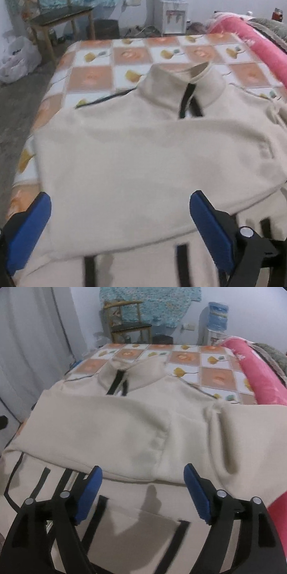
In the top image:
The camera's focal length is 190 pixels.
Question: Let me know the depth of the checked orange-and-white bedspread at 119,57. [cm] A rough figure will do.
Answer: 44

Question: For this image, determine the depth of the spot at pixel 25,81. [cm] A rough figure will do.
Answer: 119

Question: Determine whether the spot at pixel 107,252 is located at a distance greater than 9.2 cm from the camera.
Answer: Yes.

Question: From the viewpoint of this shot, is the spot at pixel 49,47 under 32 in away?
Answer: No.

